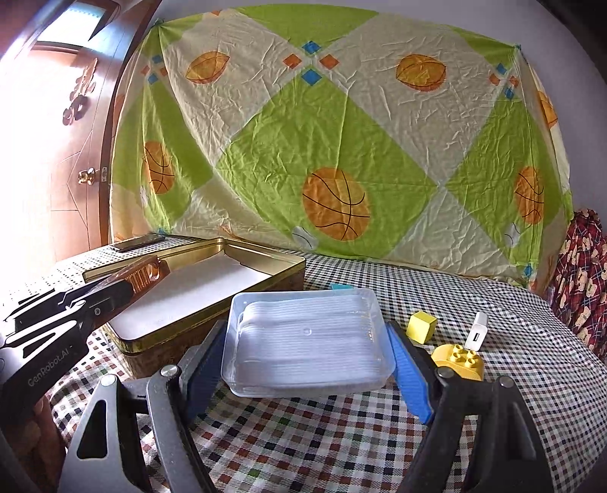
Please tell me the depth of the point at (175, 85) as seen from the camera. In centimetres, please. Digits only.
Answer: 45.3
Looking at this photo, what's the depth of the point at (343, 197)? In centimetres, please. Digits only.
Answer: 49.7
Is the point at (452, 325) farther from the camera than the point at (231, 188)? Answer yes or no.
Answer: No.
From this vantage point, how far off is the point at (392, 181)? In centimetres, please. Digits only.
Answer: 46.9
